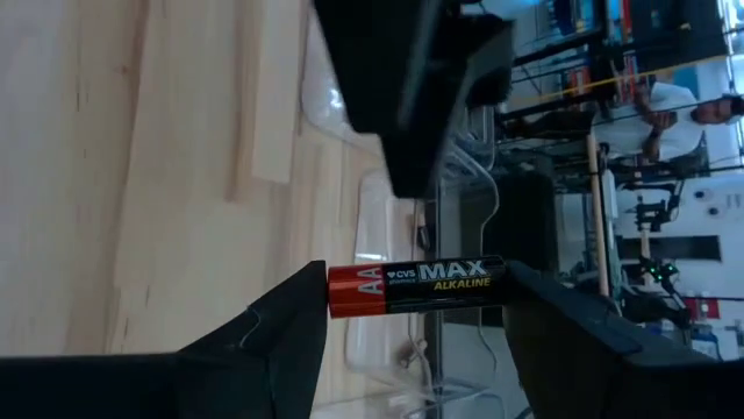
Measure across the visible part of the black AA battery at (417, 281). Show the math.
True span: about 1.3 cm
Opposite edges: (416, 262), (419, 311)
Apparent span = sqrt((419 - 416)^2 + (311 - 262)^2) = 49 px
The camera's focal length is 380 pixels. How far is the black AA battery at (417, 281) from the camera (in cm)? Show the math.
Depth = focal length * true span / apparent span = 380 * 1.3 / 49 = 10.1 cm
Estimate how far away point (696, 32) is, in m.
2.113
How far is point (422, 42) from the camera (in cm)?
7.7
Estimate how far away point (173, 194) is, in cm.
26.7
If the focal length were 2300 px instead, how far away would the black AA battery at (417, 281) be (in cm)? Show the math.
Depth = focal length * true span / apparent span = 2300 * 1.3 / 49 = 61.0 cm
